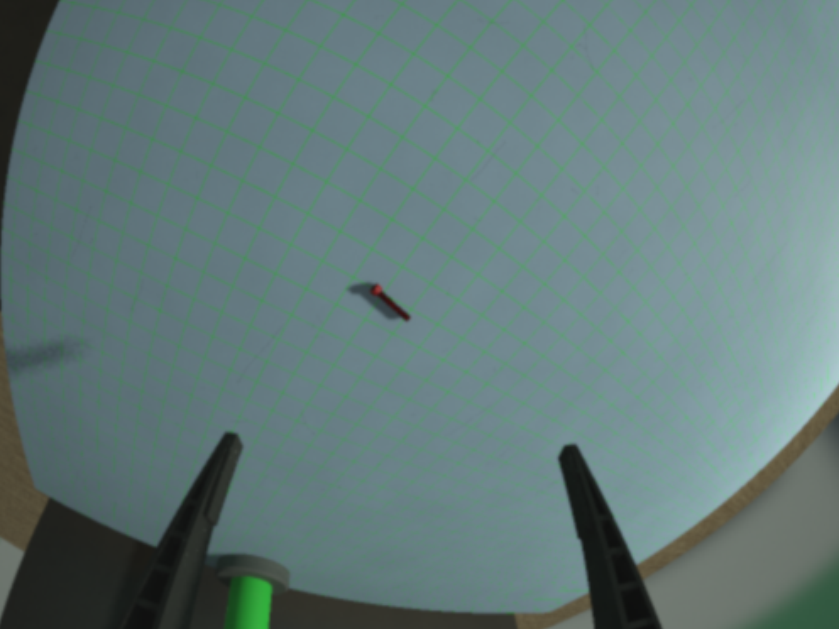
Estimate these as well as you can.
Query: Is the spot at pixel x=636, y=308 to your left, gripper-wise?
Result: No
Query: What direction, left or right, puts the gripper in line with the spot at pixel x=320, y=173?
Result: left
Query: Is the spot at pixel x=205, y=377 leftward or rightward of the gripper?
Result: left
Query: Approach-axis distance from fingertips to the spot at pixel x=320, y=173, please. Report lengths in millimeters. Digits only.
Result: 103
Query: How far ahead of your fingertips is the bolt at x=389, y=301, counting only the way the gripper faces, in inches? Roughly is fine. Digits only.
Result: 4
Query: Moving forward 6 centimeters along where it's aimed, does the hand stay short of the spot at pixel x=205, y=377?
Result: Yes
